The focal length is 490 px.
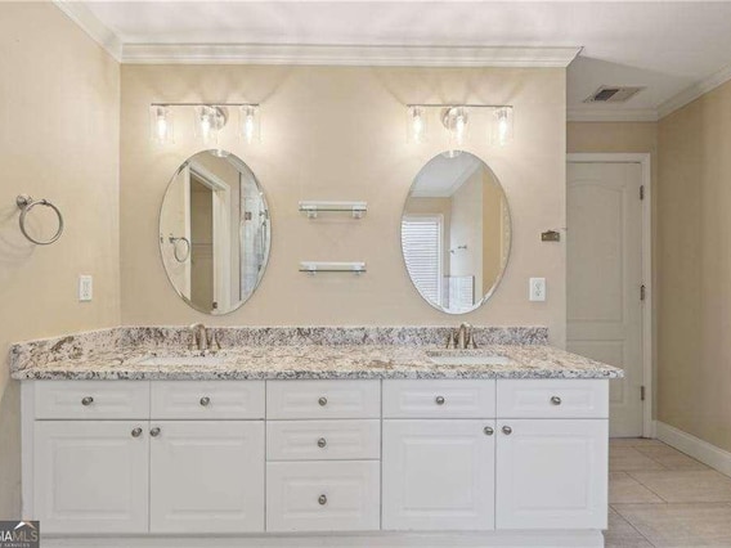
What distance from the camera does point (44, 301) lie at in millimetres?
2016

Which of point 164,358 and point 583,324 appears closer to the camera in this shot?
point 164,358

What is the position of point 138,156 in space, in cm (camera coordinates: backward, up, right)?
(-255, 61, -117)

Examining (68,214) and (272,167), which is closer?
(68,214)

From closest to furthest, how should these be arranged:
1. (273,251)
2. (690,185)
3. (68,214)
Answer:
(68,214), (273,251), (690,185)

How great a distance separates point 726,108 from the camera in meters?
2.86

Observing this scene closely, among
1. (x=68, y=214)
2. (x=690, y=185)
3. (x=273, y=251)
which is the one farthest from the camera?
(x=690, y=185)

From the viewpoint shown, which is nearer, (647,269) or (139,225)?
(139,225)

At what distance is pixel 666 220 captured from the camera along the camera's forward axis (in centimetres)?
342

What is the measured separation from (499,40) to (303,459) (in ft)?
7.08

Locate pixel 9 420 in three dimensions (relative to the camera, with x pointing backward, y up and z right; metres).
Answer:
(-1.87, -0.55, -1.34)

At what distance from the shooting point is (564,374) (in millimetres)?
1961

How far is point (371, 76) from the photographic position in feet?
8.38

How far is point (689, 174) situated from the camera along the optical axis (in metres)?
3.18

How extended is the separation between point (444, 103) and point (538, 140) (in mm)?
527

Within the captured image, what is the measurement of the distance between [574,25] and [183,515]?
2721 mm

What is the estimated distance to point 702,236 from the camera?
3.05 m

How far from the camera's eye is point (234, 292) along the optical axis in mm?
2541

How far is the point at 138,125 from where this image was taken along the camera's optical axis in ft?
8.35

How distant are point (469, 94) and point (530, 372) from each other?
146 centimetres

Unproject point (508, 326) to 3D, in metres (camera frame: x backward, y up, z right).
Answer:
(-2.56, -0.27, 0.75)

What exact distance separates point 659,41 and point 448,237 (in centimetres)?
143

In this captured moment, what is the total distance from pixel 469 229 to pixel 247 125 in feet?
4.10
